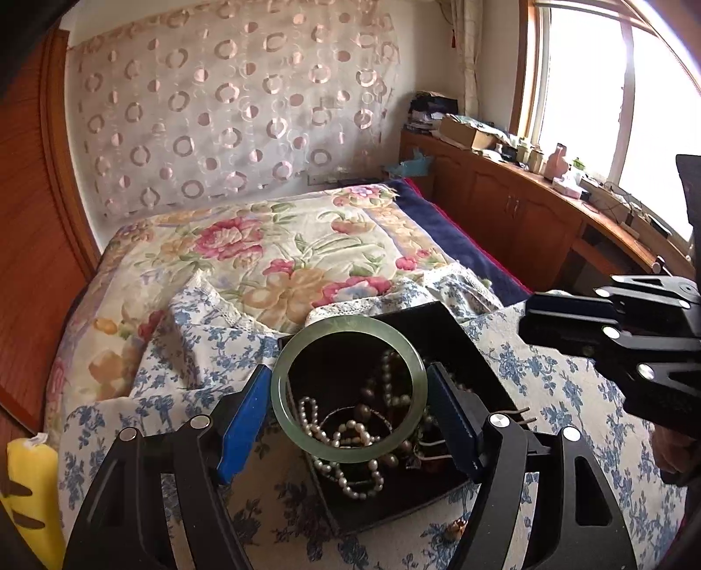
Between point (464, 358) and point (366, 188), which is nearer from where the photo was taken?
point (464, 358)

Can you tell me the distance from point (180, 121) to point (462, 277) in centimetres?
180.3

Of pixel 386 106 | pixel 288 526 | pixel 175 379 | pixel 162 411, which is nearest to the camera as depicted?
pixel 288 526

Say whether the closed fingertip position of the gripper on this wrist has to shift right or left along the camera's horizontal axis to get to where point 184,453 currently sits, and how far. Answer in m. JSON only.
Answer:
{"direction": "left", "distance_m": 0.046}

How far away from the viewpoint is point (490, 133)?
1.245 m

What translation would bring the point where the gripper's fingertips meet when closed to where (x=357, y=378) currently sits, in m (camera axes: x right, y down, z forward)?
(0.006, 0.026, 0.068)

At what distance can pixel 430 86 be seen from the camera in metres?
1.575

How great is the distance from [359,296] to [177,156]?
1608 mm

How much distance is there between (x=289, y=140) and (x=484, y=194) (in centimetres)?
130.4

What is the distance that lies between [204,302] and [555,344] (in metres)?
0.695

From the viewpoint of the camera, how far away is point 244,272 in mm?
749

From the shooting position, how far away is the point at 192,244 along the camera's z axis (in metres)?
0.870

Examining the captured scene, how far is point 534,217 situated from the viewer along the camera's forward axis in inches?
42.01

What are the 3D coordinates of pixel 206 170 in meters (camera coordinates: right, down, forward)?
(-0.961, -0.853, 1.473)

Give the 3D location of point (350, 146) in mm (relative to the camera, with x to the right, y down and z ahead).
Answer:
(3, -1098, 1737)

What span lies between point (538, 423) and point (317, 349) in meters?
0.204

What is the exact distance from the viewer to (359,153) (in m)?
1.786

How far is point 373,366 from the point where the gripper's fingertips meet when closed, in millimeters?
78

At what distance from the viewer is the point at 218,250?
844 mm

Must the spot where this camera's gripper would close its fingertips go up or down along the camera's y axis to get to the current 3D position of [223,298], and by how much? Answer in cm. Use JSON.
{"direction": "up", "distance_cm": 3.4}

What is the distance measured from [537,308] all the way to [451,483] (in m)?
0.125

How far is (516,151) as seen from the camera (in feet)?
4.204

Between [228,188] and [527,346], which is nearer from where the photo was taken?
[527,346]

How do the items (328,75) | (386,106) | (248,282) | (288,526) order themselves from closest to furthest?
(288,526) → (248,282) → (328,75) → (386,106)

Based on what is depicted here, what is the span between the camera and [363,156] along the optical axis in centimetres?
180.9

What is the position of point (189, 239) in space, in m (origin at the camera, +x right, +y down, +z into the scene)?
(-0.618, -0.226, 0.891)

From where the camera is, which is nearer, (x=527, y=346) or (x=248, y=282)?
(x=527, y=346)
